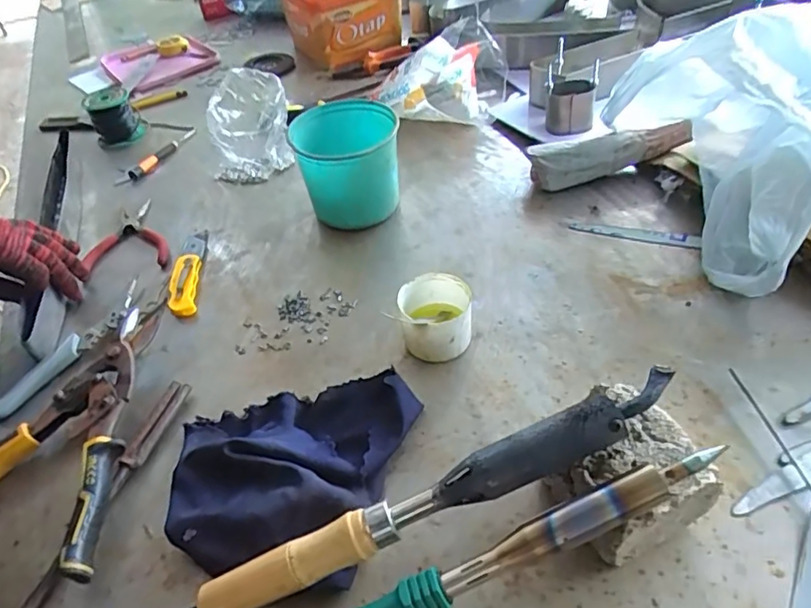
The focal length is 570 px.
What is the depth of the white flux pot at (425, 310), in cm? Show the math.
Edges: (430, 272), (430, 362)
Actual span parallel to the image plane ≈ 8.2 cm
Span in the image = 362 - 272 = 90 px
Distance from the camera = focal length * actual span / span in the image = 570 * 8.2 / 90 = 51.9 cm
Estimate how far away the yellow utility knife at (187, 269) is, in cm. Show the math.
Edges: (194, 233), (179, 318)
Actual span parallel to the image plane ≈ 9.5 cm
Span in the image = sqrt((194 - 179)^2 + (318 - 233)^2) = 86 px
Distance from the camera = focal length * actual span / span in the image = 570 * 9.5 / 86 = 63.0 cm
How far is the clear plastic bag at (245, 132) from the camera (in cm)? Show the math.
Edges: (248, 68), (248, 183)
Actual span parallel to the image plane ≈ 14.6 cm
Span in the image = 183 - 68 = 115 px
Distance from the camera = focal length * actual span / span in the image = 570 * 14.6 / 115 = 72.4 cm
